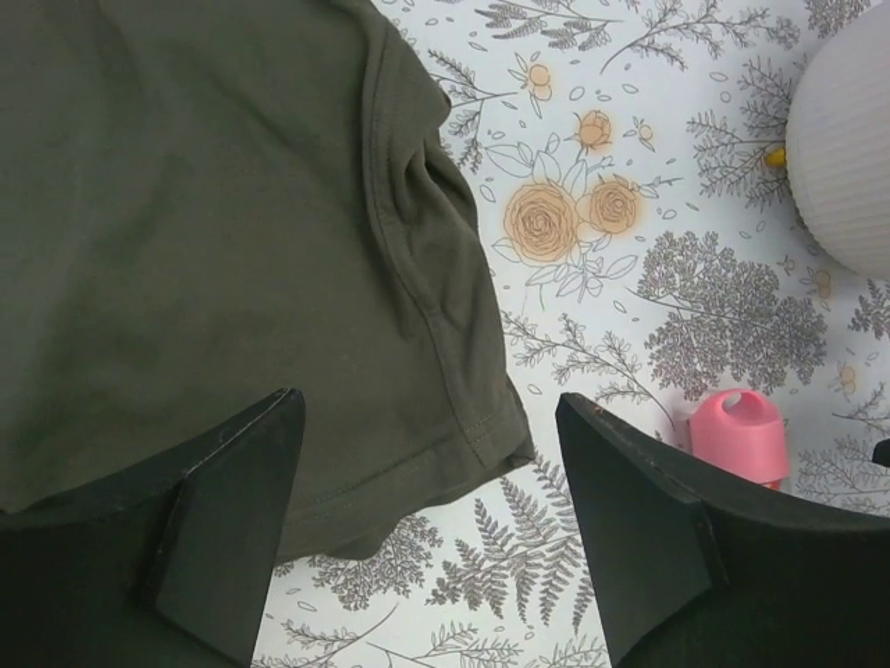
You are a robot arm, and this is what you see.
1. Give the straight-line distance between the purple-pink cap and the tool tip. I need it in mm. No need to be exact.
roughly 178 mm
